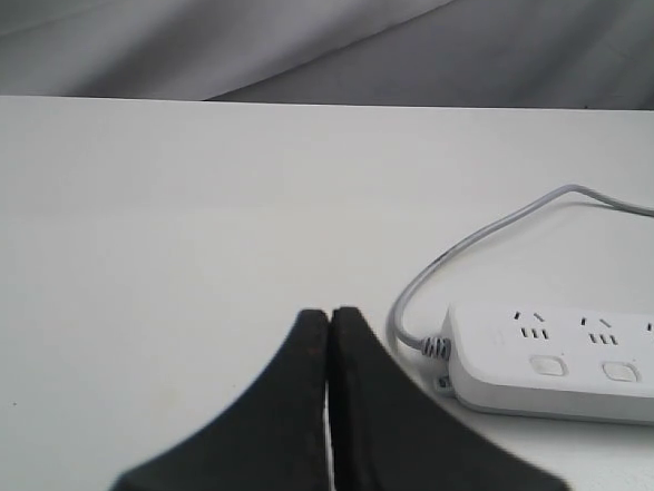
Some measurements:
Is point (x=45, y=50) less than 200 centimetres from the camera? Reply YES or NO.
YES

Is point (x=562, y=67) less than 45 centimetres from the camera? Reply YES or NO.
NO

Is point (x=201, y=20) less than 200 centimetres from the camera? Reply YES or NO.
YES

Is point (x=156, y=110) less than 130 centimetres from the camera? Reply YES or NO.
YES

